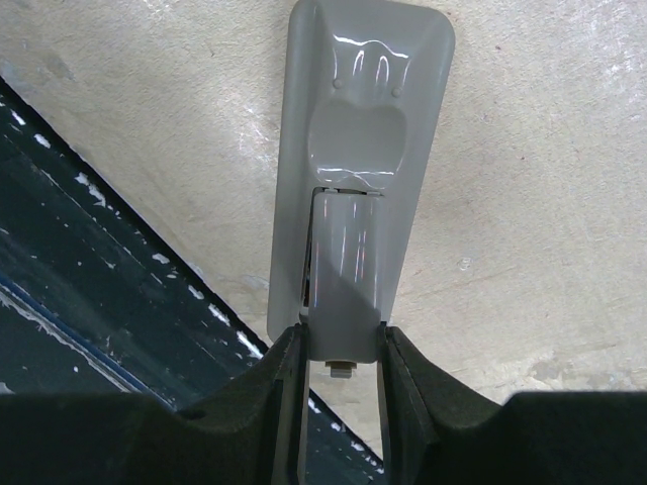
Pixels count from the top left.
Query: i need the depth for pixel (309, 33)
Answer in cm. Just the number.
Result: 12.9
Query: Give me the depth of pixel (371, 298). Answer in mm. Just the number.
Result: 142
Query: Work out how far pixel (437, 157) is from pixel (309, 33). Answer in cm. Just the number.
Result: 6.1
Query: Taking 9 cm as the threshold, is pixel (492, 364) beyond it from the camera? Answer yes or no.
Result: Yes
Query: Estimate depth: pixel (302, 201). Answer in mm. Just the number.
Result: 152
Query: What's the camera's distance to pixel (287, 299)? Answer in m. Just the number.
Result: 0.178
